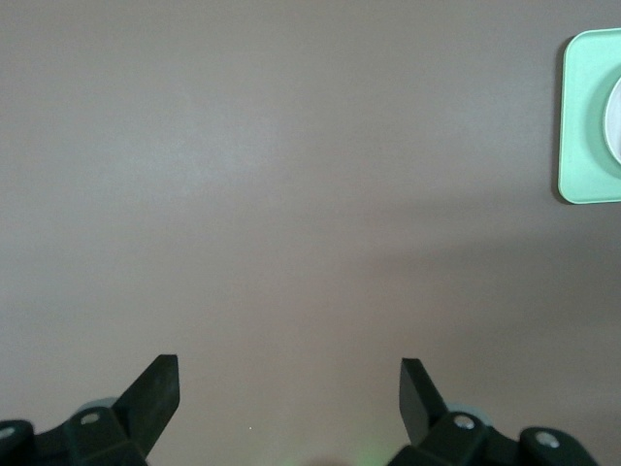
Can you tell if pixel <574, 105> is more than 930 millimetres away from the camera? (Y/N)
N
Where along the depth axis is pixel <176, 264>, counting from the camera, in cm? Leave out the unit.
65.6
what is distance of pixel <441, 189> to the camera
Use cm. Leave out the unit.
62.5
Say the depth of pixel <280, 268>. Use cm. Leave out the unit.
65.1
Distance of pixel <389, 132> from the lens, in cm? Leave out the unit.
61.4
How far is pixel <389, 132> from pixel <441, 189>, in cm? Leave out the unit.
12.9
